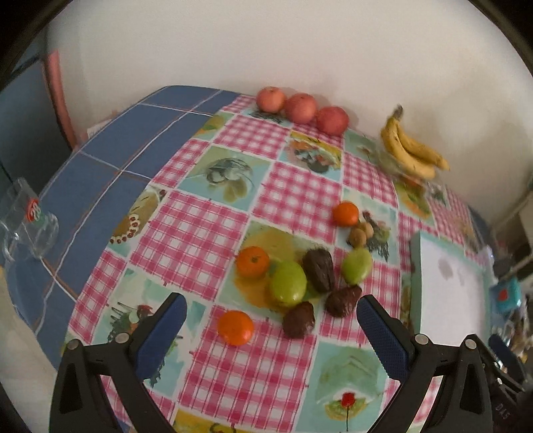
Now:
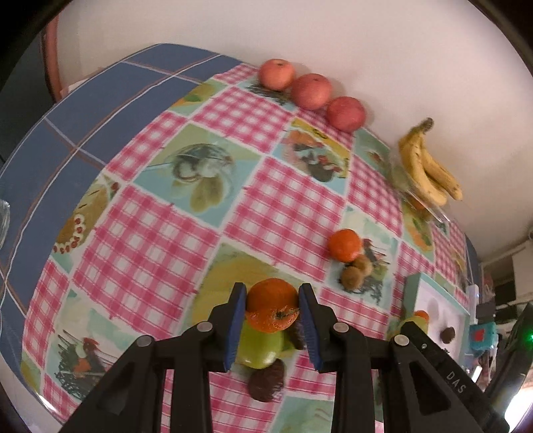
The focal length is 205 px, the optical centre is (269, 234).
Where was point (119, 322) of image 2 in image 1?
[172, 286]
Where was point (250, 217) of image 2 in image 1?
[269, 203]
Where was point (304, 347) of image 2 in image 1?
[326, 290]
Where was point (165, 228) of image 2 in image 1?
[207, 215]
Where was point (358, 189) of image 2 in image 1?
[351, 175]
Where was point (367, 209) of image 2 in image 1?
[362, 189]
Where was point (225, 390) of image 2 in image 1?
[265, 337]
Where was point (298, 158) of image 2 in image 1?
[299, 159]
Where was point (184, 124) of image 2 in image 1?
[207, 146]
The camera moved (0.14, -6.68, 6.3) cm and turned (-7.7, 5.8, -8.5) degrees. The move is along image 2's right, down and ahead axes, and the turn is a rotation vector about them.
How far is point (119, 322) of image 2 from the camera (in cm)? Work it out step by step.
Match in image 1: (172, 286)
Lens distortion: too large to triangulate
Depth ~ 13.6 cm
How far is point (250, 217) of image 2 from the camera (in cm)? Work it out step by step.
Match in image 1: (269, 203)
Lens distortion: small
Corrected for the turn = (269, 203) rotated by (7.7, -5.8, 8.5) degrees = (255, 173)
Parallax in y = 173 - 217 = -44 px
Pixels from centre = 173 - 234 = -61 px
Depth = (focal length * move down - pixels from centre * move ahead) / parallax = (205 * (-6.68) - (-61) * 6.3) / (-44) = (-1369.4 - (-384.3)) / (-44) = -985.1 / (-44) = 22.4 cm
